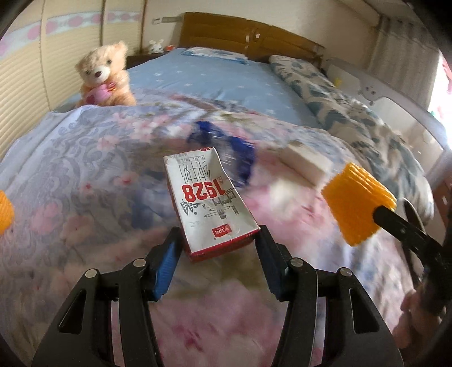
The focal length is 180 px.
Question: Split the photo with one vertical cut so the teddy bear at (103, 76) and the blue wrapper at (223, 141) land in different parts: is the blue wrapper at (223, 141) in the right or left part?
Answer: Right.

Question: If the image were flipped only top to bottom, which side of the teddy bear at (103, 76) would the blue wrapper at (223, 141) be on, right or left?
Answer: Right.

